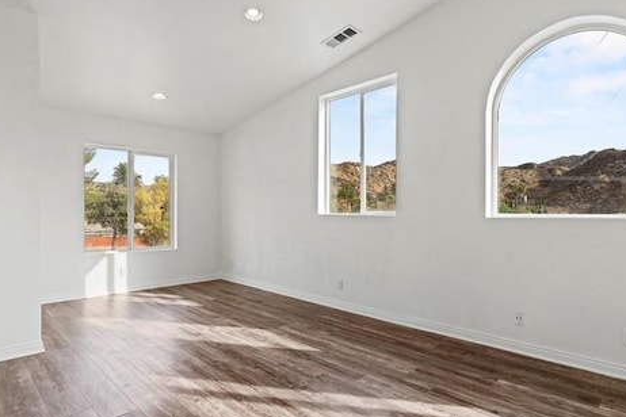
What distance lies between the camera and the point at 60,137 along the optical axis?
17.6ft

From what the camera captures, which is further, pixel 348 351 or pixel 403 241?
pixel 403 241

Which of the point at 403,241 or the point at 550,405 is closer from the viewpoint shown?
the point at 550,405

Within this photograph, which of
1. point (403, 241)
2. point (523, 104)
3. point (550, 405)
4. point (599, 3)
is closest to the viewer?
point (550, 405)

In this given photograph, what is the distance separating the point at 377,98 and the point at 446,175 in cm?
138

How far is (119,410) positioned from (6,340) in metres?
1.62

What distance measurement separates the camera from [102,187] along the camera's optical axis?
18.8 ft

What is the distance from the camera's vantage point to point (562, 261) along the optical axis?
2.79 metres

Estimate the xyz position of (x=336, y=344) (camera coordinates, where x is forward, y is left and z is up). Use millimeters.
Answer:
(3346, -225, -1204)

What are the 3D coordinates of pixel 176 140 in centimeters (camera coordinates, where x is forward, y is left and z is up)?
(635, 211, 108)

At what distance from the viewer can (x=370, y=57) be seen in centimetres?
427

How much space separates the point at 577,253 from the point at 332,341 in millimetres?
2145

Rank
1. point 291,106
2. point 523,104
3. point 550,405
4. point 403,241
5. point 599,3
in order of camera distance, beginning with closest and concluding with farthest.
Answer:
point 550,405, point 599,3, point 523,104, point 403,241, point 291,106

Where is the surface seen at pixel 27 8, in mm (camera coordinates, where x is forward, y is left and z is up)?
(3405, 2287, 1619)

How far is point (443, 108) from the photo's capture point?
3.57 meters

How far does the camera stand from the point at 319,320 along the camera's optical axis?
411 centimetres

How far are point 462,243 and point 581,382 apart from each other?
139 centimetres

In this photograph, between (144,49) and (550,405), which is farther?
(144,49)

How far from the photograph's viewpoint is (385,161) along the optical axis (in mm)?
4227

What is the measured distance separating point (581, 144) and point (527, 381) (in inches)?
74.2

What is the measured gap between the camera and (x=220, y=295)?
541cm

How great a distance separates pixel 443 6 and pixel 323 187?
7.94ft

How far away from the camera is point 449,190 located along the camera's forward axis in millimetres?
3504
